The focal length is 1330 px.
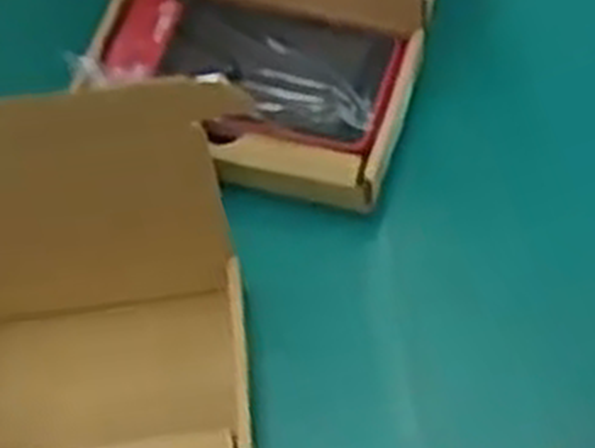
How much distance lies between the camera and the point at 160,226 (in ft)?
1.612

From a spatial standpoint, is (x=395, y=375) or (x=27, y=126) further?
(x=395, y=375)

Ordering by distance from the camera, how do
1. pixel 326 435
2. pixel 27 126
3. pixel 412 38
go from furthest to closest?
pixel 412 38
pixel 326 435
pixel 27 126

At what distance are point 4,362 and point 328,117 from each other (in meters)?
0.157

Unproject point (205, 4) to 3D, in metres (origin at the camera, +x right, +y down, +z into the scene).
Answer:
(-0.039, -0.094, 0.570)

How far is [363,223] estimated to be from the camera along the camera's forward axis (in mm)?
542

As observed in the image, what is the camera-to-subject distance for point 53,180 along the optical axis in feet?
1.506

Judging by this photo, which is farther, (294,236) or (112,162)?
(294,236)

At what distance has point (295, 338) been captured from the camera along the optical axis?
520mm

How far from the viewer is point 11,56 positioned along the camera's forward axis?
67.7 cm

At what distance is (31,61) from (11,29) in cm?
2.0

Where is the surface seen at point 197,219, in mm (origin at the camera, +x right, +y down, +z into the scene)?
(-37, -2, 492)

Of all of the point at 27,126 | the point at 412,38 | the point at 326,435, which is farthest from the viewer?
the point at 412,38

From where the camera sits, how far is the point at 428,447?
491 millimetres

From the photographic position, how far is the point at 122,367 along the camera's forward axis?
0.511 metres

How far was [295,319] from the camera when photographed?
0.525 meters

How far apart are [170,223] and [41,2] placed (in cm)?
22.9

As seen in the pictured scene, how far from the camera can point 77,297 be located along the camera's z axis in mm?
522

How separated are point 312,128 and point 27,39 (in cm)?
21.3

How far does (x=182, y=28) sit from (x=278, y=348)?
0.144 metres

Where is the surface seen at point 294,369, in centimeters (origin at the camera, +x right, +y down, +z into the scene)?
(-0.1, 5.5, 51.3)

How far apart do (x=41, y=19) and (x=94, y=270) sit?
21.9 cm
